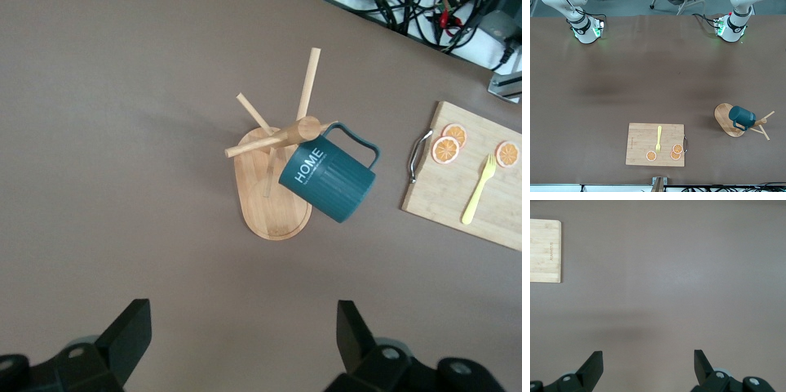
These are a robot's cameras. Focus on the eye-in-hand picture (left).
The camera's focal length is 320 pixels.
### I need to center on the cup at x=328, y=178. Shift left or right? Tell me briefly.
In the photo, the cup at x=328, y=178 is found to the right of the gripper.

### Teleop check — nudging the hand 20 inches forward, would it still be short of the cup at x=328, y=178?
No.

